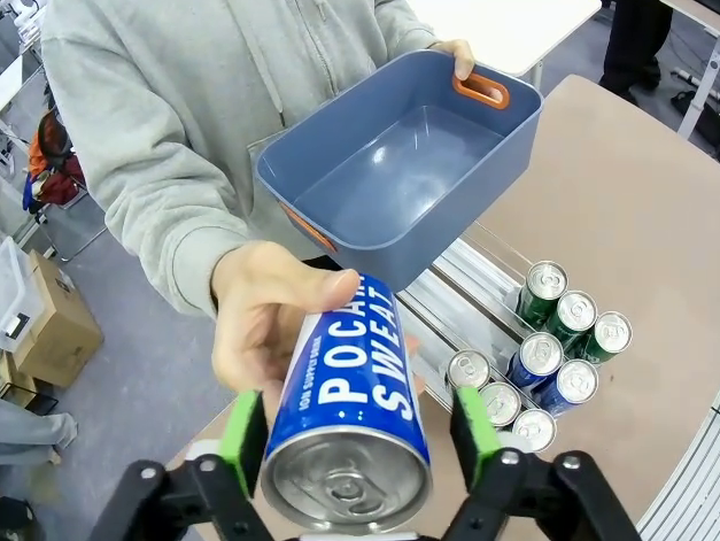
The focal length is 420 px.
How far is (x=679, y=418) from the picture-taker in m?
0.470

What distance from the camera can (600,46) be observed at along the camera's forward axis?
82.54 inches

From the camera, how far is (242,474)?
105 millimetres

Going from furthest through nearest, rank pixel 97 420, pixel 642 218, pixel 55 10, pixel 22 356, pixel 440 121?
pixel 97 420 > pixel 22 356 > pixel 642 218 > pixel 440 121 > pixel 55 10

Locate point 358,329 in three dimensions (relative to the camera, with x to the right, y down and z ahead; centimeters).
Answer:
(-0.1, 2.7, 19.1)

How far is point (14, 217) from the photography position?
88.12 inches

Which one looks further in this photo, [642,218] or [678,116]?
[678,116]

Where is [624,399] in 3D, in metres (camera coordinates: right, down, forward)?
(0.394, 0.192, 0.508)

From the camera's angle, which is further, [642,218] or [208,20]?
[642,218]

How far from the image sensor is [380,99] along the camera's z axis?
1.566 ft

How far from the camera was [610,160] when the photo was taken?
0.684 meters

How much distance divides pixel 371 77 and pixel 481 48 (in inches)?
24.69

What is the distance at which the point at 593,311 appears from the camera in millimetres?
443

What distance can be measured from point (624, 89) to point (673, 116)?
0.389 metres

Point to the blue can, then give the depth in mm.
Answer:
(348, 423), 119 mm

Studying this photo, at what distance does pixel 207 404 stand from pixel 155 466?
1651 millimetres

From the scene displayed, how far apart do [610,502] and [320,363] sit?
0.117 metres

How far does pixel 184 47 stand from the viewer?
14.34 inches
